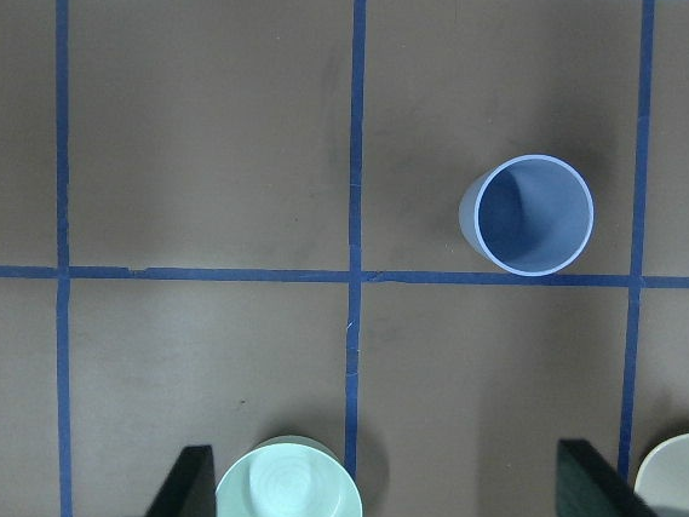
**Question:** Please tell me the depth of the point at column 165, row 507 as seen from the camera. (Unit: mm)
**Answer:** I'd say 115mm.

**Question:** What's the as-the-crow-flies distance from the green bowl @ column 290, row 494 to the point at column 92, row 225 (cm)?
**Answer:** I'd say 28.6cm.

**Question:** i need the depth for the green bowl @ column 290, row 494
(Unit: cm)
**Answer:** Estimated at 49.1cm.

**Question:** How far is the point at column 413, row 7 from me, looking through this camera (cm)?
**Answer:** It's roughly 45.9cm from the lens.

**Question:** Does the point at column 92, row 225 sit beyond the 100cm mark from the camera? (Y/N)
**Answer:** N

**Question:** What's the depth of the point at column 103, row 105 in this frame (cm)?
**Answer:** The camera is 46.3cm from the point at column 103, row 105.

